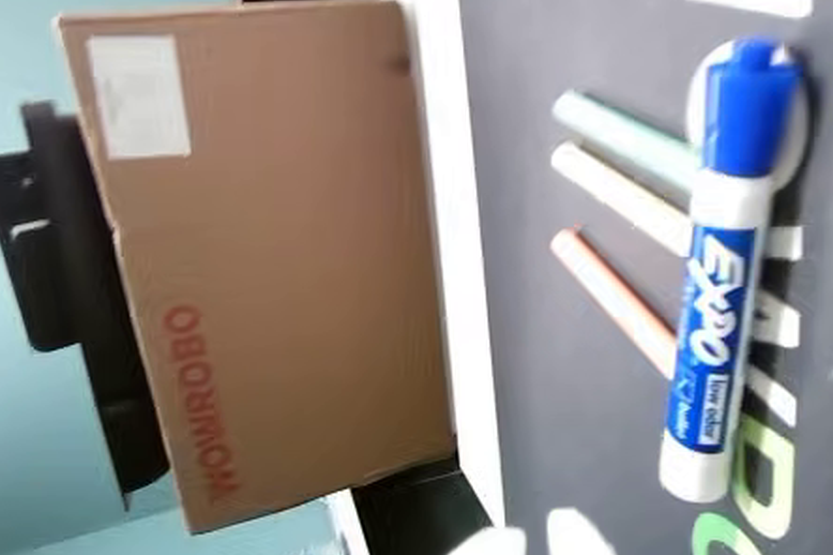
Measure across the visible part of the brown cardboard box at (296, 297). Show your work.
True size ≈ 36.4 cm
Edges: (230, 8), (341, 489)
Size in the image = √((341 − 230)² + (489 − 8)²) = 494 px
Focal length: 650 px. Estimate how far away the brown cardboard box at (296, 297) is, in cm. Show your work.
Distance = focal length × true size ÷ size in the image = 650 × 36.4 ÷ 494 = 47.9 cm
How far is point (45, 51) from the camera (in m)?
2.009
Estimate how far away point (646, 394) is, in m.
0.216
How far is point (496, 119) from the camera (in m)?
0.298
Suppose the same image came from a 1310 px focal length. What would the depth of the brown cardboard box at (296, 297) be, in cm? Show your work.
Distance = focal length × true size ÷ size in the image = 1310 × 36.4 ÷ 494 = 96.5 cm
